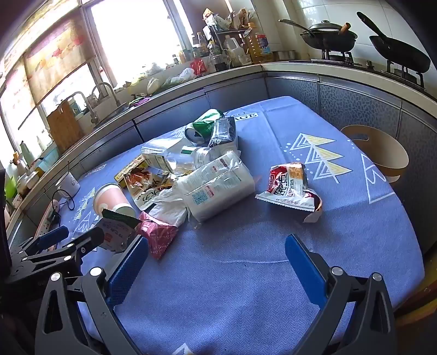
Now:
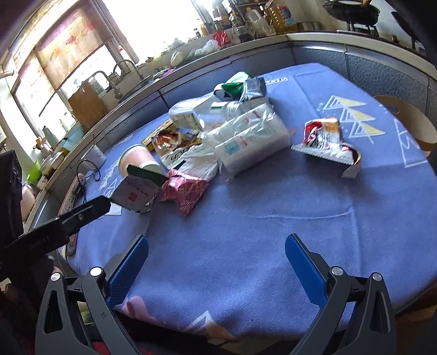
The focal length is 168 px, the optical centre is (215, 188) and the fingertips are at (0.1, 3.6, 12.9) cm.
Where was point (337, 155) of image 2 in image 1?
[299, 203]
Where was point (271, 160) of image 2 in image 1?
[237, 208]
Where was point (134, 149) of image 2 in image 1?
[108, 188]
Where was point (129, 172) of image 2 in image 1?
[104, 215]
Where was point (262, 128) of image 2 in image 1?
[228, 178]
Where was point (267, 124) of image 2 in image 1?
[233, 173]
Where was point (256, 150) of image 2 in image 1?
[222, 199]
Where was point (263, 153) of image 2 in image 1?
[230, 201]
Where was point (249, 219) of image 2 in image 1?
[216, 264]
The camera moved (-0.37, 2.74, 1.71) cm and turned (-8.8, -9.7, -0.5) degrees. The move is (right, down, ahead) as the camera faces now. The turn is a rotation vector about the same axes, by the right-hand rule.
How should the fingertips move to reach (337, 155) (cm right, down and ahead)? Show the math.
Same point in image 1: (299, 203)
Lens distortion: too large to triangulate
Depth by eye: about 14.5 cm
Right of the camera: about 13.2 cm
Down from the camera: about -3.5 cm
Offset = (right, down, depth) - fingertips = (13.2, -3.5, 14.5) - (0.1, 3.6, 12.9) = (13.1, -7.1, 1.6) cm
If I closed now, would that point be between the fingertips? no
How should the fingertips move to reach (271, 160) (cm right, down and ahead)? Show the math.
Same point in image 1: (237, 208)
Lens distortion: small
With the camera's turn undone = (237, 208) rotated by (8.8, 9.7, 0.5) degrees = (267, 183)
Parallax in y = 183 - 160 = 23 px
Pixels from centre = 183 - 188 = -5 px
Depth = (focal length * move down - pixels from centre * move ahead) / parallax = (168 * 2.74 - (-5) * 1.71) / 23 = (460.32 - (-8.55)) / 23 = 468.87 / 23 = 20.4 cm
Right of the camera: about 7.1 cm
Down from the camera: about -3.5 cm
Offset = (right, down, depth) - fingertips = (7.1, -3.5, 20.4) - (0.1, 3.6, 12.9) = (7.0, -7.1, 7.5) cm
If I closed now, would that point be between the fingertips? no
